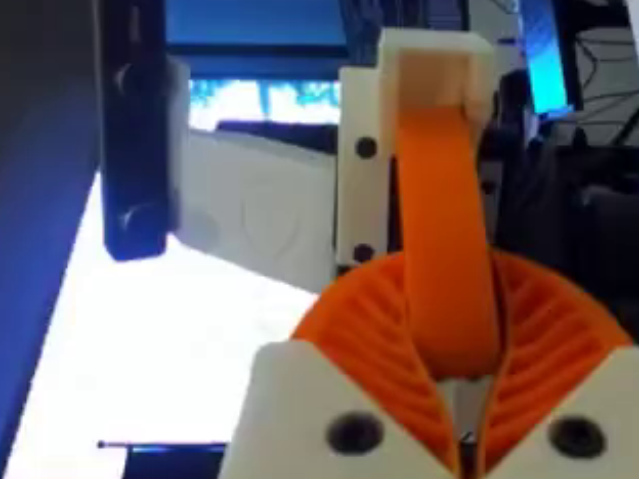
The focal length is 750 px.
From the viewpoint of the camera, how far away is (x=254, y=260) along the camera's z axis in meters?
0.329

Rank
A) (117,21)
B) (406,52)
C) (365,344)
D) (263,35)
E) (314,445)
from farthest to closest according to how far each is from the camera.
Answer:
(263,35) → (117,21) → (406,52) → (365,344) → (314,445)

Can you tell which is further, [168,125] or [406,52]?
[168,125]

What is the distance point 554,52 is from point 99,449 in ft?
6.567

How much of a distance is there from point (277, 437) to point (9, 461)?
2618mm

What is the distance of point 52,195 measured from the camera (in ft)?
9.204

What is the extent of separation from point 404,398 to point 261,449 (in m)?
0.026

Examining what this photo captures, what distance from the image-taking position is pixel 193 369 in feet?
8.432

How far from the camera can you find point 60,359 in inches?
103.24

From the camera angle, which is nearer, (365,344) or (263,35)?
(365,344)

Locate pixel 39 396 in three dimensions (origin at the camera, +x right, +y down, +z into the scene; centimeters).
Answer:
(-86.8, 49.5, 257.8)

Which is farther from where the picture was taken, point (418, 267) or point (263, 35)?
point (263, 35)

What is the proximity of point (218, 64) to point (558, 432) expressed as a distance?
10.271ft

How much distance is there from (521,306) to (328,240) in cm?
16.4

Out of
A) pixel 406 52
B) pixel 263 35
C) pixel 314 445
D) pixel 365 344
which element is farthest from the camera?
pixel 263 35

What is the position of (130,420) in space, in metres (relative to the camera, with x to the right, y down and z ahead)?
(-0.583, 0.571, 2.522)

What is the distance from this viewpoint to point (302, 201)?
0.310 meters

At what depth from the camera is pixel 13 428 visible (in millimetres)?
2489

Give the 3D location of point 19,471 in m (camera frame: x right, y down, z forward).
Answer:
(-0.895, 0.706, 2.492)

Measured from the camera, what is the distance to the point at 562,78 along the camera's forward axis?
96.9 centimetres

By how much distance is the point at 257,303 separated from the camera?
2640 mm

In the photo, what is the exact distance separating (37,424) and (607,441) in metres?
2.652

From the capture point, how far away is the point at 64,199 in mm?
2797
